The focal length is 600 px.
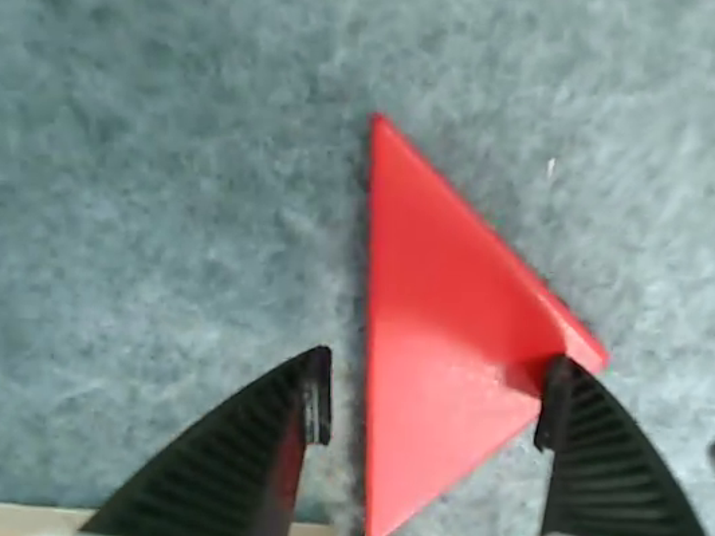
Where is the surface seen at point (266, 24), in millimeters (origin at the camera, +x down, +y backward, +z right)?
(-43, -106, -16)

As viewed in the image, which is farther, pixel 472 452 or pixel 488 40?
pixel 472 452

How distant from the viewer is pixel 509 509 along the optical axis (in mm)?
143

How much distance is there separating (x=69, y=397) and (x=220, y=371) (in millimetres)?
35

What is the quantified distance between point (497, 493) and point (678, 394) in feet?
0.151

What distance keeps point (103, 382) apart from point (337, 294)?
5.6 centimetres

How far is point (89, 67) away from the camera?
0.363 ft

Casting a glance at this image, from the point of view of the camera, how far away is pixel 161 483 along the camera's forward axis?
8.6 cm

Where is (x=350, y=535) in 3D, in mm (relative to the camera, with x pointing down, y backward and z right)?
(65, -149, -2)

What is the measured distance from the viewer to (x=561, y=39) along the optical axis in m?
0.105

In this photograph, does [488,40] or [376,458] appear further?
[376,458]

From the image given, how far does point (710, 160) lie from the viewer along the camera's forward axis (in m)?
0.111

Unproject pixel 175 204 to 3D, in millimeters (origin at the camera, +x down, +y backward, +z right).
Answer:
(-13, -119, -36)

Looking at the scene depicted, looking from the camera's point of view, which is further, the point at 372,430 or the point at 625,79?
the point at 372,430

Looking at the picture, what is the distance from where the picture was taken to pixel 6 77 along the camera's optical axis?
11.2cm

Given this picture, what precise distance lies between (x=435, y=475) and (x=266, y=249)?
5.9 cm

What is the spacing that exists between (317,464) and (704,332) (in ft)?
0.290

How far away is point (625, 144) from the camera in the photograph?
0.111 metres

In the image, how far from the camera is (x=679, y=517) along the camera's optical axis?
7.9cm

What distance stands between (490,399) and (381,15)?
0.248 ft

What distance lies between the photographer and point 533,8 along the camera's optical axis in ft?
0.338
